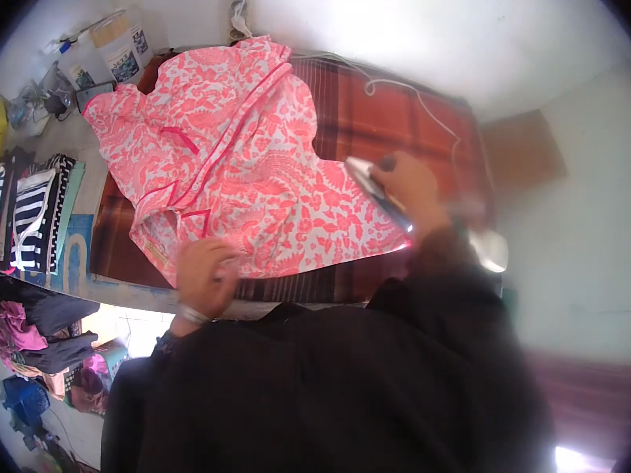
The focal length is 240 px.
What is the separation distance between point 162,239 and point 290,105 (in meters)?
0.350

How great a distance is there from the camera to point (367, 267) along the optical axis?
1.528 feet

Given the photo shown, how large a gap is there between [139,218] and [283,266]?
280mm

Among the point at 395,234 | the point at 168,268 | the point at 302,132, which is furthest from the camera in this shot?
the point at 395,234

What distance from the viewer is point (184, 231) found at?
0.360 meters

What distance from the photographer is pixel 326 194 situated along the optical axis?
47.6cm

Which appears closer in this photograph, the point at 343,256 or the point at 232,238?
the point at 232,238

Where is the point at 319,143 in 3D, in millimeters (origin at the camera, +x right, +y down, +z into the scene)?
(9, -199, 492)

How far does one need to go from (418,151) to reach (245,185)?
427 millimetres

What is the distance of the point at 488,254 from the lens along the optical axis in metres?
0.484

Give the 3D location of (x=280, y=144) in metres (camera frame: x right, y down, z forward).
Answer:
(-0.065, -0.170, 0.422)

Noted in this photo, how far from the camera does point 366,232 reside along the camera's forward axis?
48.0 centimetres

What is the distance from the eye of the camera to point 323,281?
0.448m

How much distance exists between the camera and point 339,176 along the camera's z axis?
1.600 feet

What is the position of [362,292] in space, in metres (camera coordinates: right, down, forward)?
(0.090, 0.107, 0.454)

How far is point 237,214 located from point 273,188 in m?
0.082

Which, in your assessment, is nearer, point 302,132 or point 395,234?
point 302,132

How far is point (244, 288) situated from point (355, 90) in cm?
52.8

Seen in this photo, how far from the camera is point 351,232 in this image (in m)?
0.471

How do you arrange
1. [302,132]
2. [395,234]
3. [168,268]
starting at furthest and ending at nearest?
[395,234], [302,132], [168,268]

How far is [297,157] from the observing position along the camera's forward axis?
45.9 cm

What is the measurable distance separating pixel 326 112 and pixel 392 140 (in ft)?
0.562
